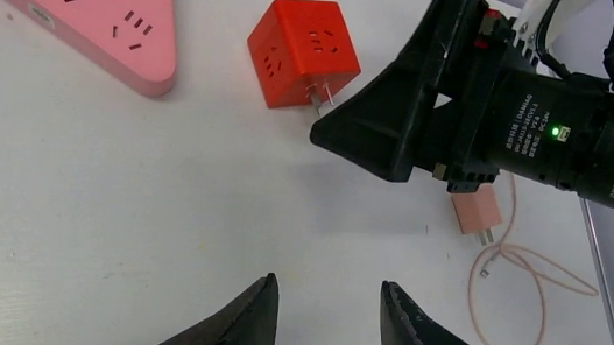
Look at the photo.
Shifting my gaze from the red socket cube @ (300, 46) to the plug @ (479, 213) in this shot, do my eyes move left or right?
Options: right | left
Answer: right
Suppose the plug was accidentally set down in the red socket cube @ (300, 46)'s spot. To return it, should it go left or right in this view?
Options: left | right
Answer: right
